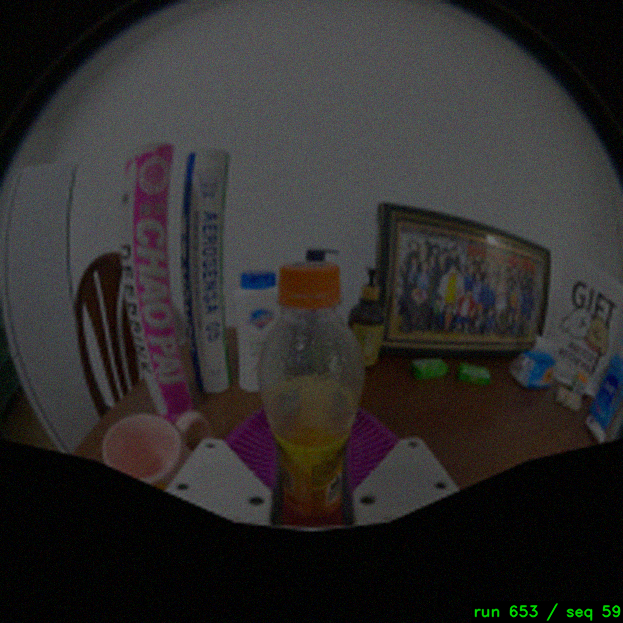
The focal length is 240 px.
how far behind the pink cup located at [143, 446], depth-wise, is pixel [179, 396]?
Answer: ~11.7 centimetres
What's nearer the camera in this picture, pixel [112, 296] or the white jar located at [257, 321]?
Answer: the white jar located at [257, 321]
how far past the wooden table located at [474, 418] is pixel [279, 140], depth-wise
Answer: ~17.6 centimetres
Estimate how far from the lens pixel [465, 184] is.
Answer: ~50.2 centimetres
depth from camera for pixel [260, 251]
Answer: ~58.9 centimetres
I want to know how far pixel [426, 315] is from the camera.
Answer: ~53.8 centimetres
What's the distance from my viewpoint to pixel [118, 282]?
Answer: ~51.7 centimetres
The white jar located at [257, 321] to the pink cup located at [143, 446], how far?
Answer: ~25.0 centimetres
